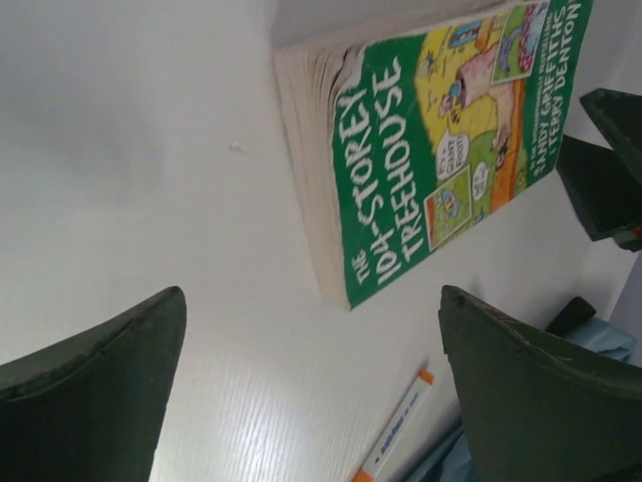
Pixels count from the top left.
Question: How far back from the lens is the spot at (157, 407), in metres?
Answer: Approximately 0.121m.

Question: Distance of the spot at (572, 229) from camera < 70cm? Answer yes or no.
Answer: Yes

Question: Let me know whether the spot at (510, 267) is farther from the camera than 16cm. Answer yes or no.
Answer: Yes

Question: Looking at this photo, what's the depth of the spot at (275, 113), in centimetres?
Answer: Approximately 18.1cm.

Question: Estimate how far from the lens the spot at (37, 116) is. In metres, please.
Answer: Looks like 0.132m.

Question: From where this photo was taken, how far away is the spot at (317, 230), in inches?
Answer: Estimated at 8.1in.

